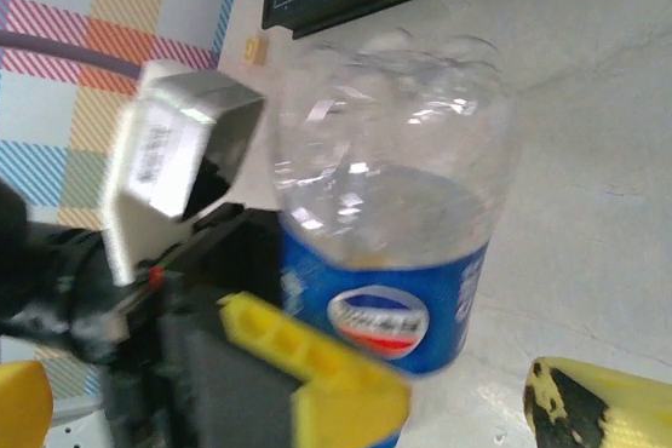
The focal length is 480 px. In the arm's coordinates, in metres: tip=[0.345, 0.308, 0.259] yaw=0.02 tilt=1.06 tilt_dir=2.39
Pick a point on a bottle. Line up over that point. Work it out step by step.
Bottle: at (392, 263)
Going straight down, the gripper lands at: (662, 328)
Offset right in the picture ≈ -0.002 m
Offset up in the picture ≈ 0.025 m
Picture right, in the arm's axes = (cos(yaw), sin(yaw)) = (cos(0.02), sin(0.02)) = (1.000, 0.020)
Picture up, in the arm's axes = (-sin(yaw), cos(yaw)) = (-0.020, 1.000)
Move = offset right × picture right + offset up × picture up = -0.002 × (1.000, 0.020) + 0.025 × (-0.020, 1.000) = (-0.003, 0.025) m
New position = tip + move = (0.345, 0.308) + (-0.003, 0.025) = (0.342, 0.333) m
Length of the move = √((-0.003)² + 0.025²) = 0.025 m
Lined up before moving (within 0.02 m)? 0.025 ≥ 0.02, so no
